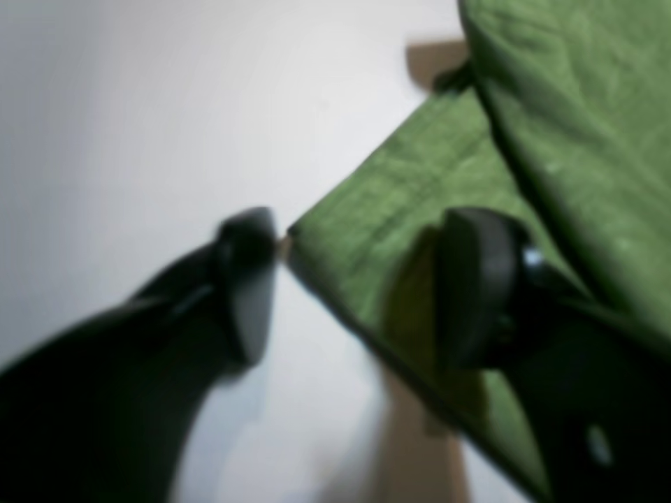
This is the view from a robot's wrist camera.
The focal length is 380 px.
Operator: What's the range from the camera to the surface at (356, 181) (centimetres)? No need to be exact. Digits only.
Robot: 13
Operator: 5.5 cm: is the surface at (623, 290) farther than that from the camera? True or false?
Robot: true
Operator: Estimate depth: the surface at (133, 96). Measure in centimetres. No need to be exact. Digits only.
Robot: 14
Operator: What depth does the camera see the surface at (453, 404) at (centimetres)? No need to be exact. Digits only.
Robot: 11
